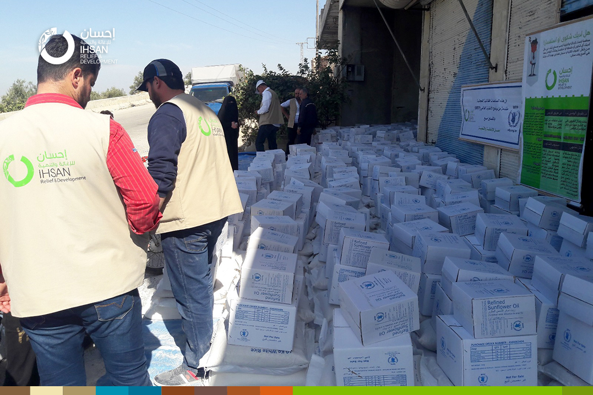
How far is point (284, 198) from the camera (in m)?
3.969
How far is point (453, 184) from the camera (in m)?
4.152
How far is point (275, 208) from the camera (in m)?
3.662
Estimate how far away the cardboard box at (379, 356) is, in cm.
191.2
